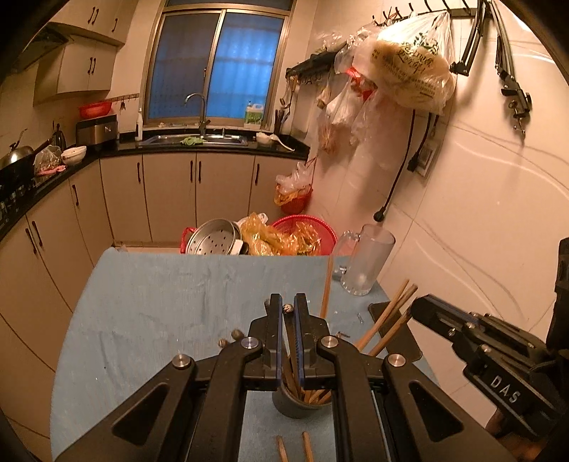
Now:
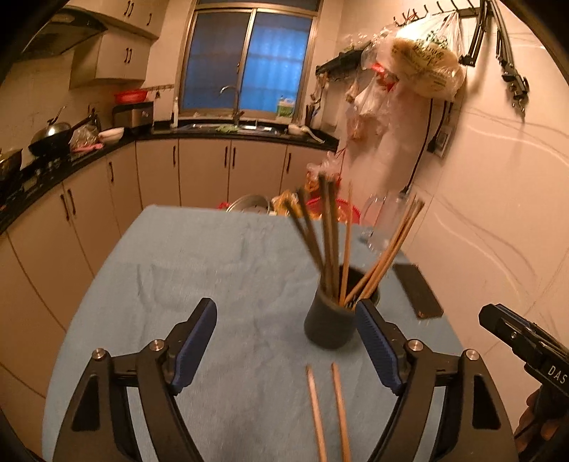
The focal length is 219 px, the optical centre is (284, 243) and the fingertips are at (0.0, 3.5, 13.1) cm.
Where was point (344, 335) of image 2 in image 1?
[313, 410]
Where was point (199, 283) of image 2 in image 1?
[161, 354]
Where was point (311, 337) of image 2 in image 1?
[280, 410]
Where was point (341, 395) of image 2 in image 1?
[313, 460]
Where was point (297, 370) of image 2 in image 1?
[268, 442]
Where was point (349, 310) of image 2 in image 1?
[313, 404]
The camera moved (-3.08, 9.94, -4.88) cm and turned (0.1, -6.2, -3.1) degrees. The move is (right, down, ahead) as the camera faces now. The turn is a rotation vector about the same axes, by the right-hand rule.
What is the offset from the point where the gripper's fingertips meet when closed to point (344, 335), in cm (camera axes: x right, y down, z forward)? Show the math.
Same point in image 1: (313, 410)
Lens distortion: too large to triangulate
Estimated depth ≈ 26.3 cm
Right of the camera ≈ 8.0 cm
Down from the camera ≈ 12.1 cm
Offset = (right, down, depth) − fingertips = (8.0, 12.1, 26.3) − (0.0, 3.5, 13.1) = (8.0, 8.6, 13.2) cm
Between the fingers? no
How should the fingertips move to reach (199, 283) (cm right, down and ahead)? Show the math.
Same point in image 1: (161, 354)
Lens distortion: too large to triangulate
Estimated depth ≈ 34.0 cm
Right of the camera ≈ -14.1 cm
Down from the camera ≈ 6.5 cm
Offset = (right, down, depth) − fingertips = (-14.1, 6.5, 34.0) − (0.0, 3.5, 13.1) = (-14.1, 3.0, 20.9) cm
Between the fingers? no
